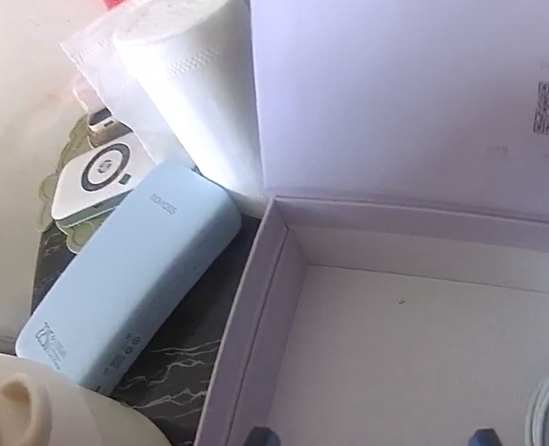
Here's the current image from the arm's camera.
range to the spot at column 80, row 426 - 0.124 m
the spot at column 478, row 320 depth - 0.182 m
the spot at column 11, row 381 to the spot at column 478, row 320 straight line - 0.184 m
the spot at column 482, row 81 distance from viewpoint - 0.132 m
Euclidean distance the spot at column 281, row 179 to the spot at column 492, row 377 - 0.122 m
